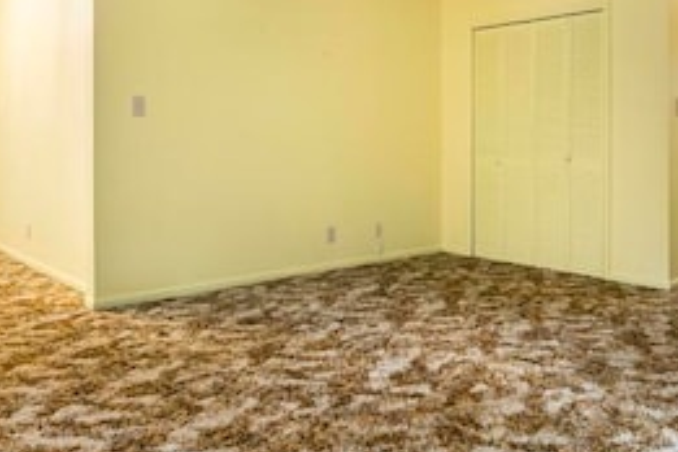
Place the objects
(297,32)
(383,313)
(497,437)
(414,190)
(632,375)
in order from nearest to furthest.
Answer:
(497,437) < (632,375) < (383,313) < (297,32) < (414,190)

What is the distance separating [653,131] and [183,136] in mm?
3199

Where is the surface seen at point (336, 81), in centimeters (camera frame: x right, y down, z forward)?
(-2, -115, 541)

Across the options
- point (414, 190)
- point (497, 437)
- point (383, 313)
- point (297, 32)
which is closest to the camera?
point (497, 437)

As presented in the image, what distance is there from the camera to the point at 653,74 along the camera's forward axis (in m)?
4.73

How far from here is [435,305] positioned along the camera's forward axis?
4.43 m

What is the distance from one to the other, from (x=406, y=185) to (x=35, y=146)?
3.01 metres

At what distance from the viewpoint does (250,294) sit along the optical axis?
4.70 metres

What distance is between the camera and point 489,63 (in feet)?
19.0

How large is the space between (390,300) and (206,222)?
1.33 m

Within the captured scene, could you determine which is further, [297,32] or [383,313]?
[297,32]

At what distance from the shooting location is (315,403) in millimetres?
2880

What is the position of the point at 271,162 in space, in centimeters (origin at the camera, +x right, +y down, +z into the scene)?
(-49, -48, 508)

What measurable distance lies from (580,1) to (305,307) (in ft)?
9.91

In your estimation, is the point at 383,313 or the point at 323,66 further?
the point at 323,66

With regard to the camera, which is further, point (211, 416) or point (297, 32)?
point (297, 32)

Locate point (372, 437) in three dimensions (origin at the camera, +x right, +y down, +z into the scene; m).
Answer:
(0.12, 0.72, 2.58)

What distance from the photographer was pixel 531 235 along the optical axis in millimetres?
5654

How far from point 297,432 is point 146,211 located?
7.53 ft

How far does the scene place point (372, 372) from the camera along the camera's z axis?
3.23 meters

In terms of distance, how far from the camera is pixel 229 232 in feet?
16.1

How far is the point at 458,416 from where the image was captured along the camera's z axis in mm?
2755

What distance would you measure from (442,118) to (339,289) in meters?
2.18
